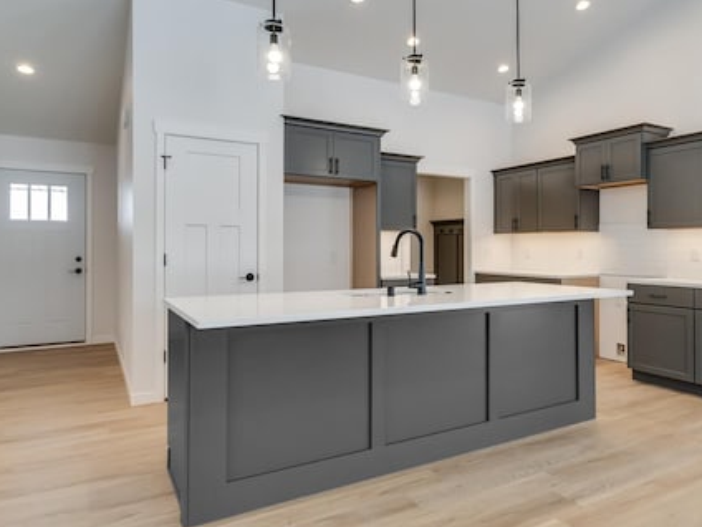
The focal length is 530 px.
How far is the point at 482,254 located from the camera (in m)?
6.64

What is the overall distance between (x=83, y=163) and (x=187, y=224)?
11.1 ft

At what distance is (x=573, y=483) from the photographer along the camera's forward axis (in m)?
2.65

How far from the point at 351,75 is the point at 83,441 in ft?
13.8

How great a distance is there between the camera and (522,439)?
10.7ft

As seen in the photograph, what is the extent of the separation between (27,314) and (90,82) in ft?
9.82

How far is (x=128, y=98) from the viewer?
15.6 ft

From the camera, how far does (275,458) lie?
263 centimetres

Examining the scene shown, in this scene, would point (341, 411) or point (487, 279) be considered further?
point (487, 279)

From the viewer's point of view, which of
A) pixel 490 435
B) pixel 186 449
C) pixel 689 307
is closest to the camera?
pixel 186 449

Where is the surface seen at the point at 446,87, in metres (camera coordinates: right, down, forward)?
(1.16, -2.13, 6.19)

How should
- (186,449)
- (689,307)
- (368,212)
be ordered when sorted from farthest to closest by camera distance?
1. (368,212)
2. (689,307)
3. (186,449)

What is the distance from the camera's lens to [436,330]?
9.80ft

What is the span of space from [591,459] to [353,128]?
3603 millimetres

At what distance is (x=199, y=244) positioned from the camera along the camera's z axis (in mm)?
4492

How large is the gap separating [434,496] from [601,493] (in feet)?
2.73

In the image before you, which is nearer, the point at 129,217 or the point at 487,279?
the point at 129,217

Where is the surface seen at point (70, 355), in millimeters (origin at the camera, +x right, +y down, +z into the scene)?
(-3091, 1015, 6386)

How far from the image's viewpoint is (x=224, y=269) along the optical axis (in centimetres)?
460

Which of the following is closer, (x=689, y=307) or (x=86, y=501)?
(x=86, y=501)

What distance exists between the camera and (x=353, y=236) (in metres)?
5.85

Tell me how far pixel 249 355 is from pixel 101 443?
1.64 metres

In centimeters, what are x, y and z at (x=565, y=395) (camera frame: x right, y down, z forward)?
(146, 89, 347)
